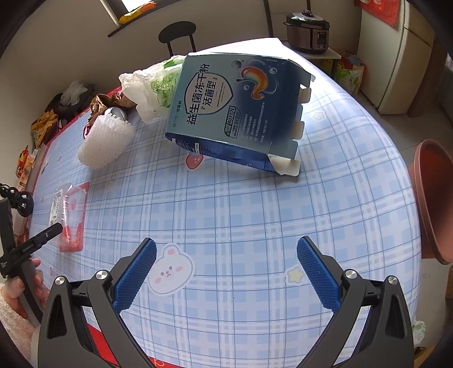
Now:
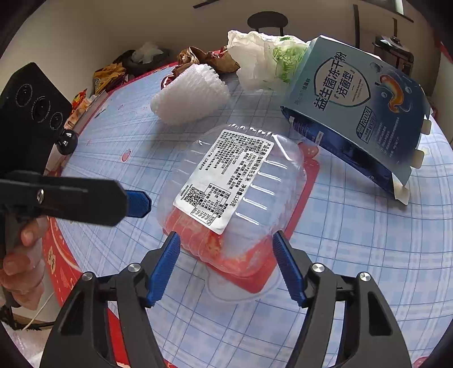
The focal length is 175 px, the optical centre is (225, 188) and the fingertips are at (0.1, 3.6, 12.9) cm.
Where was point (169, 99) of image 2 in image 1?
[89, 150]
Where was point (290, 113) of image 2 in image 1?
[171, 136]
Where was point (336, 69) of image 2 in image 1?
[201, 82]
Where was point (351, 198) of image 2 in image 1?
[235, 188]
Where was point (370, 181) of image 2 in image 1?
[250, 167]
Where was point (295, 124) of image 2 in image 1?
[178, 143]
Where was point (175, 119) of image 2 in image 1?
[99, 164]
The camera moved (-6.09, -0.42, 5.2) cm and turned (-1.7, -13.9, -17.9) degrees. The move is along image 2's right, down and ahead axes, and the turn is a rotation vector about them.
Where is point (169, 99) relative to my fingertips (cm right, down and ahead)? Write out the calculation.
In image 1: (89, 150)
Lens distortion: too large to triangulate
Depth by eye: about 21.8 cm
Right of the camera: about -8.1 cm
Down from the camera: about -12.8 cm
From the fingertips = (right, down, depth) - fingertips = (-8.1, -12.8, 21.8) - (0.1, 3.6, 12.9) = (-8.2, -16.4, 8.9) cm
Between the fingers? no
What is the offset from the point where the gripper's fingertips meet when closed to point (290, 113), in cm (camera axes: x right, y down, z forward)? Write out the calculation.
In image 1: (171, 136)
Lens distortion: too large to triangulate
Depth by eye: about 16.1 cm
Right of the camera: about 6.7 cm
Down from the camera: about -7.8 cm
From the fingertips = (right, down, depth) - fingertips = (6.7, -7.8, 16.1) - (0.1, 3.6, 12.9) = (6.6, -11.4, 3.2) cm
Between the fingers? no
